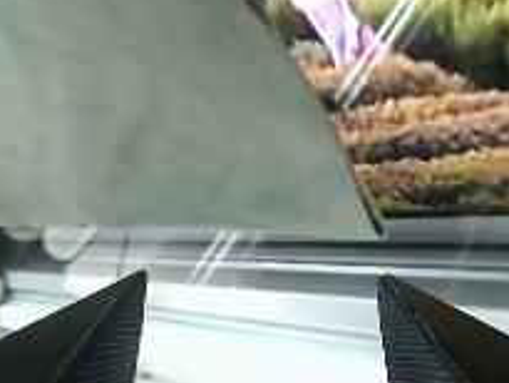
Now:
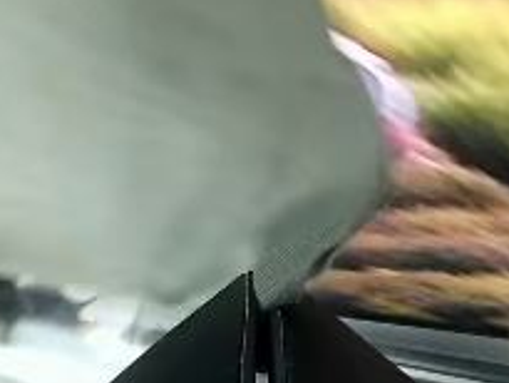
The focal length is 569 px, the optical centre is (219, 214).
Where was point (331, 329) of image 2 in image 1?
on the gripper
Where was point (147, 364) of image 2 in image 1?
on the gripper
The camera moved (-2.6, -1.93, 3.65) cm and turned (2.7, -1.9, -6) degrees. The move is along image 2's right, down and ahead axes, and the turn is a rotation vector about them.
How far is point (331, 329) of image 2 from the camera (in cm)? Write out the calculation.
Same point in image 1: it moves with the camera, so can't triangulate
Depth by eye ≈ 13.1 cm
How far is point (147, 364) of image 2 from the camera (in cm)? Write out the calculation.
Same point in image 1: it moves with the camera, so can't triangulate
Depth by eye ≈ 11.2 cm
